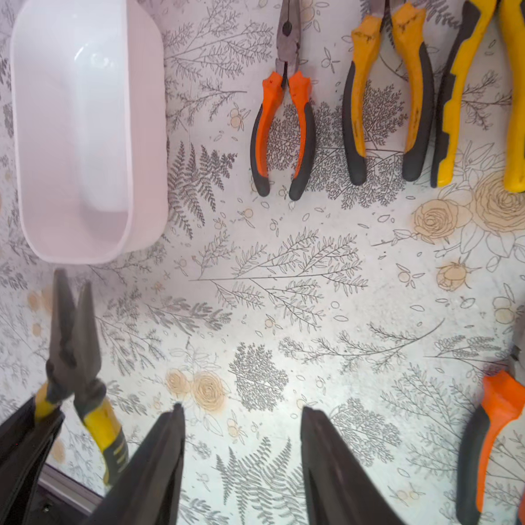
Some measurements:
Query: Please give the horizontal and the vertical move that line up the jaws with the glossy white storage box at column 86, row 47. In millimeters, please. Answer in JSON. Count right and up as positive.
Result: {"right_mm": -178, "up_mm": 140}
Query: Which side of the fingers is the orange-and-black pliers at column 287, row 74 on, and how far over? In millimeters, please. Answer in JSON. Count right as positive.
Result: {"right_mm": 38}
Query: From the camera's perspective on the wrist, up or down to point at the orange-and-black pliers at column 287, row 74? Answer in JSON.
Result: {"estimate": "up"}
Query: find the forward offset of the orange-and-black pliers at column 287, row 74 from the fingertips along the gripper's axis
In millimeters, please. Answer in JSON.
Result: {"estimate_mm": 218}
Query: How far forward until the jaws are level with the glossy white storage box? In millimeters, please. Answer in JSON.
Result: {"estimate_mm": 344}
